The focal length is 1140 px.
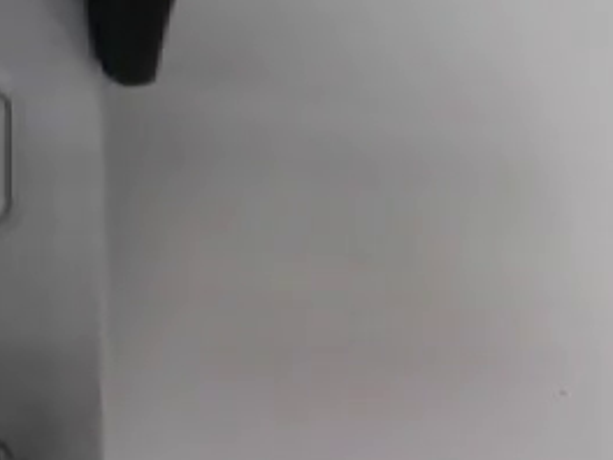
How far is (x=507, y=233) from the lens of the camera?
177 millimetres

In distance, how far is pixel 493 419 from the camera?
170 mm

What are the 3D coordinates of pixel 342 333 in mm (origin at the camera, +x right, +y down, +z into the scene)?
(5, 15, 169)

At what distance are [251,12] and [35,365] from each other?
68mm

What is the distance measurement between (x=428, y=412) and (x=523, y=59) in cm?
5.9

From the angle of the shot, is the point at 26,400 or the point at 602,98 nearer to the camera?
the point at 26,400

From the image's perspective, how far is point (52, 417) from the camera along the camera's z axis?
0.134m

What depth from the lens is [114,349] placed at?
0.162m

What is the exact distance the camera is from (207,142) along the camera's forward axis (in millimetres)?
171

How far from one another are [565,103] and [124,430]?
8.5 centimetres

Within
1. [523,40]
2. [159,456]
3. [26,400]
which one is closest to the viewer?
[26,400]

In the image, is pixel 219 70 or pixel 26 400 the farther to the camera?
pixel 219 70

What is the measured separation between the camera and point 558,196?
0.180 m

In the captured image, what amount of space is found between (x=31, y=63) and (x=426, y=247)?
0.064 metres

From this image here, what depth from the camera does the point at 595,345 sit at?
0.176 meters

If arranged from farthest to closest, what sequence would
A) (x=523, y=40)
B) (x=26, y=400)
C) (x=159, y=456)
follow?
(x=523, y=40)
(x=159, y=456)
(x=26, y=400)

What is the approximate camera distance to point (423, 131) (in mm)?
178

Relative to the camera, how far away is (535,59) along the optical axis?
184mm

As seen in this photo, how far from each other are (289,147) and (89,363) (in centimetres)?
5.1

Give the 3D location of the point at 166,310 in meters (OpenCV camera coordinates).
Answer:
(-0.020, 0.011, 0.165)

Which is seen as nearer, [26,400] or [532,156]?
[26,400]

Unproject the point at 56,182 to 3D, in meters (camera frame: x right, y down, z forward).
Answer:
(-0.029, -0.006, 0.140)

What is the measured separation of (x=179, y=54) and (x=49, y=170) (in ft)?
0.131
